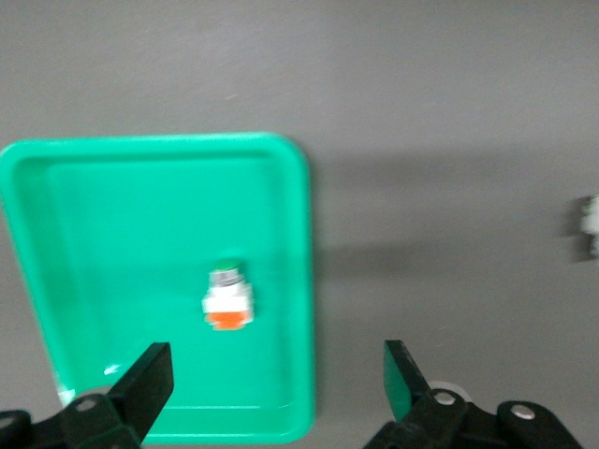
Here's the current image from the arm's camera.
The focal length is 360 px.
**Question:** Give me the range from the camera to the spot at (576, 238). Tell me briefly.
**Answer:** Roughly 34.0 cm from the viewpoint.

**Question:** Order the spot at (299, 171) and the spot at (71, 235) by distance to the camera: which is closest? Tell me briefly.
**Answer:** Looks like the spot at (299, 171).

**Question:** I want to know how far the spot at (556, 55) is from the camera. Tell me briefly.
**Answer:** Close to 29.0 cm.

**Question:** Report the point-to-point distance between the spot at (576, 238) and the spot at (362, 313). Tell me briefly.
**Answer:** Approximately 21.4 cm.

**Question:** For this image, determine the depth of the spot at (82, 209). Answer in a sentence.
**Answer:** Its depth is about 34.3 cm.

**Question:** Based on this photo, what's the distance between the spot at (82, 209) and the spot at (299, 171)? Tell me briefly.
**Answer:** 21.3 cm or so.

**Question:** Looking at this photo, what's the depth of the spot at (413, 253)? Tell me briefly.
**Answer:** Close to 34.9 cm.

